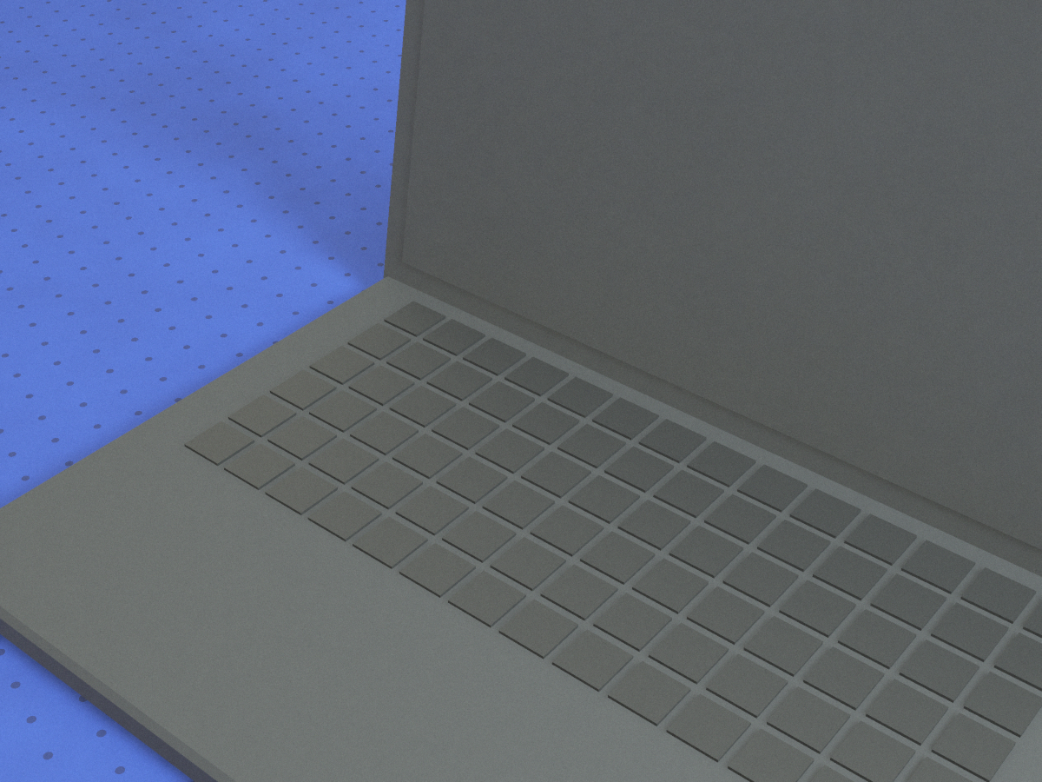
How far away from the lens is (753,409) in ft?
1.592

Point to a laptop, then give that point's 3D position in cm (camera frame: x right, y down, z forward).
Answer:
(613,428), at (3.1, 1.3, 49.5)

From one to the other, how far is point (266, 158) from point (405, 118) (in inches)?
6.00

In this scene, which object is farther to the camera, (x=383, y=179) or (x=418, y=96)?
(x=383, y=179)

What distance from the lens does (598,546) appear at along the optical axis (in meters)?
0.448

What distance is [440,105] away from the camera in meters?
0.528

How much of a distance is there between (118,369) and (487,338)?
135 mm

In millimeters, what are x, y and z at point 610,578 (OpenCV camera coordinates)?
(26, 55, 439)

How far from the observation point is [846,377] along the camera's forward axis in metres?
0.460

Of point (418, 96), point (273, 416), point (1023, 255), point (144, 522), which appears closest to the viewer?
point (1023, 255)

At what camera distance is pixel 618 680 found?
0.406 metres

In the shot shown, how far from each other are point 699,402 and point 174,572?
0.179 metres

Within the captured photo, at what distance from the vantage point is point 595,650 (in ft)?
1.358

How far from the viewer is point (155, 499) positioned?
46.6cm

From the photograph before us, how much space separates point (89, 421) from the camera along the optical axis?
1.697 feet

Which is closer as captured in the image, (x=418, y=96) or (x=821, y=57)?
(x=821, y=57)

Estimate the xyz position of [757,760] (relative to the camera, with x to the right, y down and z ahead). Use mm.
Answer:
(61, 95, 383)

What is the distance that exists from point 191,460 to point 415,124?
0.148 m
